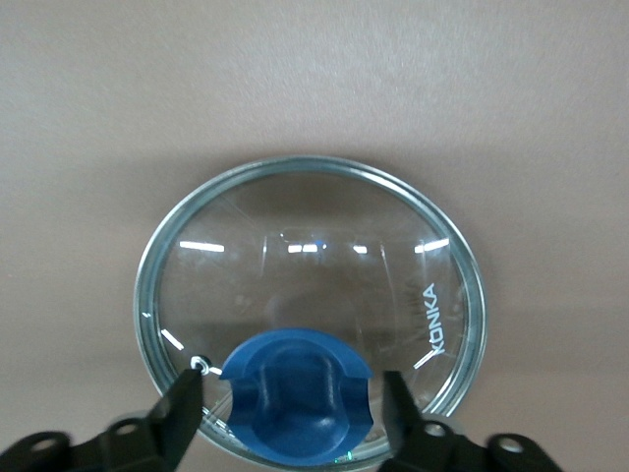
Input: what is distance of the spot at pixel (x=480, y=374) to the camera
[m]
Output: approximately 0.199m
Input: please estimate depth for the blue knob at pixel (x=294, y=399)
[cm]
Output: approximately 14.8cm
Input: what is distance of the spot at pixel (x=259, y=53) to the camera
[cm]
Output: approximately 16.1cm
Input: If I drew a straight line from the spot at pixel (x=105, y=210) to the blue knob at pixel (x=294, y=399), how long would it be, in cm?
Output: approximately 12.6cm
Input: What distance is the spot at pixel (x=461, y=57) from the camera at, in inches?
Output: approximately 6.2in
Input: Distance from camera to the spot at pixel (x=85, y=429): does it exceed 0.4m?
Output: nope
